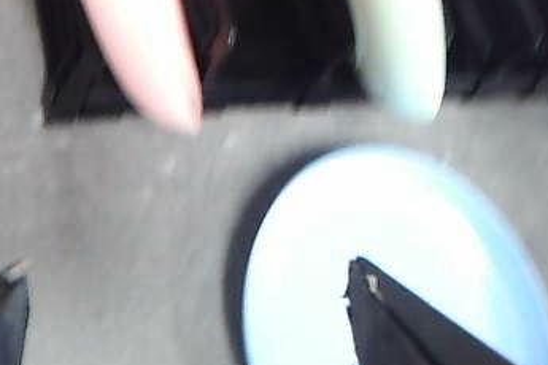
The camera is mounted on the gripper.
Question: Are my fingertips within 0.6 m of the blue plate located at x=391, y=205?
Answer: yes

